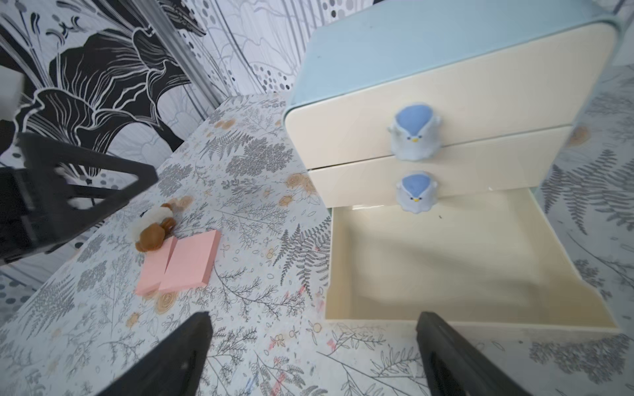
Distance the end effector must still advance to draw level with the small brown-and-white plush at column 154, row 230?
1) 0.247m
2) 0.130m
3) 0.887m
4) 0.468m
1)
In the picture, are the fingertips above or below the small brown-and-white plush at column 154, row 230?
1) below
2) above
1)
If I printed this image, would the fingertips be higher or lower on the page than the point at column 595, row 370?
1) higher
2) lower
1)
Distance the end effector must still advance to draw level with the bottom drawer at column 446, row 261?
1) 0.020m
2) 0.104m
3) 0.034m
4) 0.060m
2)
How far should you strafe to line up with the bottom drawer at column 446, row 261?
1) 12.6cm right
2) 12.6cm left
1)
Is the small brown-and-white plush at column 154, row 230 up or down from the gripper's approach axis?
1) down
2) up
1)
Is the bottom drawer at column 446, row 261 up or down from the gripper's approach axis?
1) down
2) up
1)
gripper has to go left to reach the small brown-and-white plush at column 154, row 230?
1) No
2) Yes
2)
